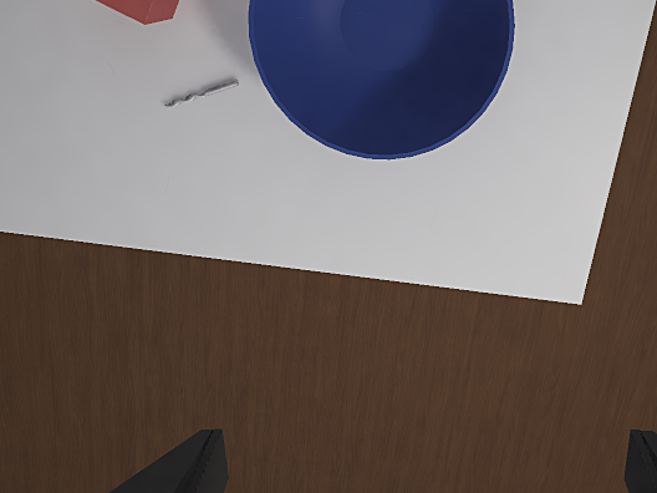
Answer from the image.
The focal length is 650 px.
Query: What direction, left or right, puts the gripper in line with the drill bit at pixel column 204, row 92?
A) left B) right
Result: A)
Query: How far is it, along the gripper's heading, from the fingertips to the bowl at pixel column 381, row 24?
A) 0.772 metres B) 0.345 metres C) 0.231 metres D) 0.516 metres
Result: B)
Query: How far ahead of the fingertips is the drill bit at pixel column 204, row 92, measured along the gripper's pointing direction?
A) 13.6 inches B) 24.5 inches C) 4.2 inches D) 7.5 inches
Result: A)
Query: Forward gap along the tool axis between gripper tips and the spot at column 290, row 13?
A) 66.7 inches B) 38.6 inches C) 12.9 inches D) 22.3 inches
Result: C)
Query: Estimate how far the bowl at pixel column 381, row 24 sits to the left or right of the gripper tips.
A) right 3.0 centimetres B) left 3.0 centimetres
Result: B)
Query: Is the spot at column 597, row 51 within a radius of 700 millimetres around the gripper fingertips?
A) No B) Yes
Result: B)
